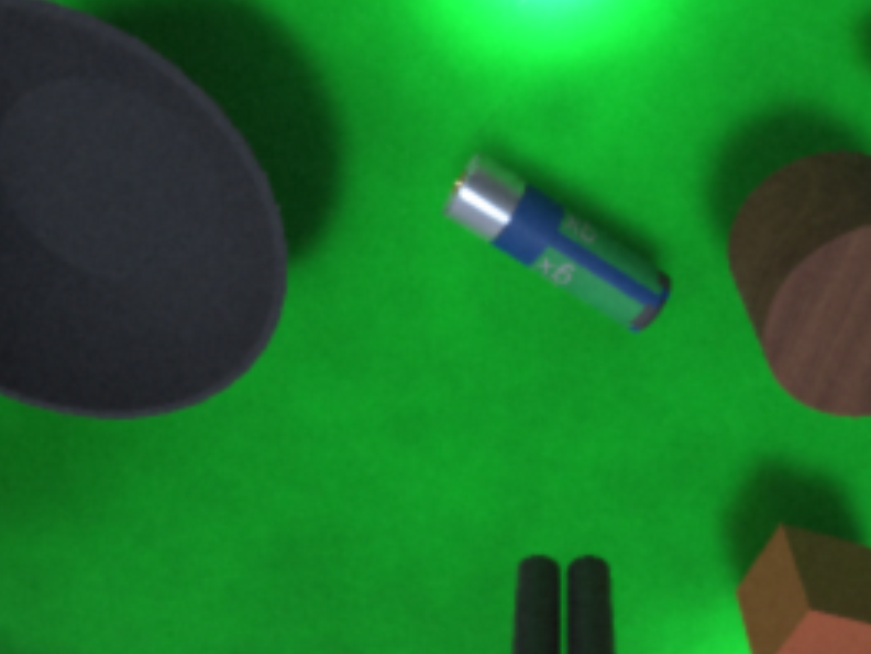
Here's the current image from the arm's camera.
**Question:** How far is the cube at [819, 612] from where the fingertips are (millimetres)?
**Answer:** 182

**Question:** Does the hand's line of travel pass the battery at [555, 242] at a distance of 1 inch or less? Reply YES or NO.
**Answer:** YES

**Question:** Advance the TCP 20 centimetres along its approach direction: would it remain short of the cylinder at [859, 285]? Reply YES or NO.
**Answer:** NO

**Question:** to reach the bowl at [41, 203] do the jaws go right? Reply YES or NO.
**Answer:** NO

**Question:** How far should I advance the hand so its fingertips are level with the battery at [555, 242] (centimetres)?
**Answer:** 11.6

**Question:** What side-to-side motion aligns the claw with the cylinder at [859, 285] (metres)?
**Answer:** right by 0.075

